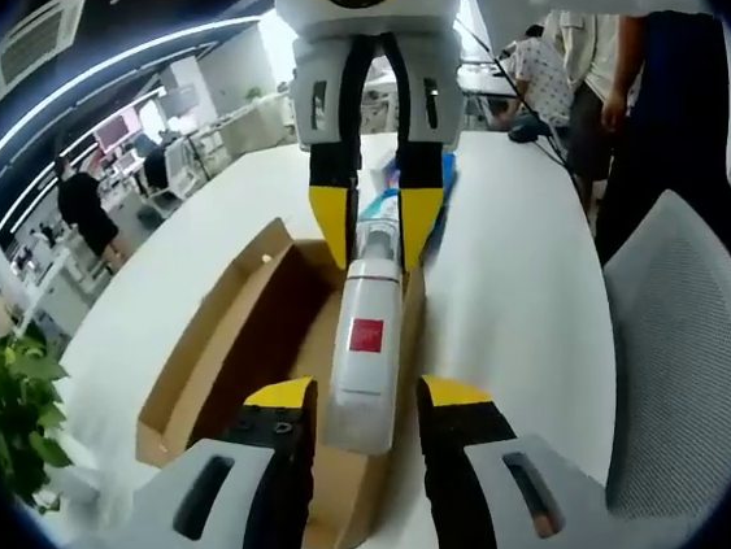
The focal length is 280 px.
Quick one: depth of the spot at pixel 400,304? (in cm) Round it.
13 cm
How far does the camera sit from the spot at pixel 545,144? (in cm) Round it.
55 cm
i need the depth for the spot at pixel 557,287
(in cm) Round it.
29 cm
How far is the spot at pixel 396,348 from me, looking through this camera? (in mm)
116 mm
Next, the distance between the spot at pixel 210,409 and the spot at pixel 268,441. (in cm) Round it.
19 cm
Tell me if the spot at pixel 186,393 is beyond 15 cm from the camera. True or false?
true
